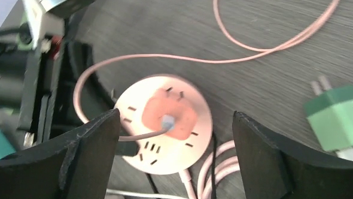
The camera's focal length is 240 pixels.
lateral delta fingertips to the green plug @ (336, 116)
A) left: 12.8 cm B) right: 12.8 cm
B)
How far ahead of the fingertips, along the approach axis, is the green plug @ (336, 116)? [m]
0.020 m.
